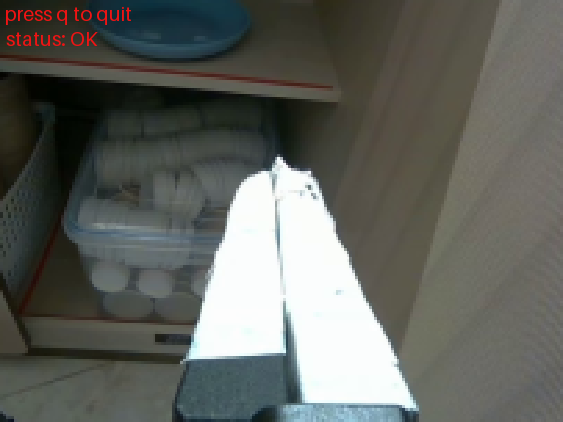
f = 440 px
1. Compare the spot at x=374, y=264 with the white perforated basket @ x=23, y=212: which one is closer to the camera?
That would be the spot at x=374, y=264.
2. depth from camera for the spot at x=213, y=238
Around 56.7 cm.
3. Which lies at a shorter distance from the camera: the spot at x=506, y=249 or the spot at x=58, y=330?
The spot at x=506, y=249 is nearer.
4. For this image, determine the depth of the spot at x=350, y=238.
Around 44.7 cm.
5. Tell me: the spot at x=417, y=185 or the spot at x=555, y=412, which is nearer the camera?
The spot at x=555, y=412.
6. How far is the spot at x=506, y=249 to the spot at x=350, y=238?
Straight line: 20.9 cm.
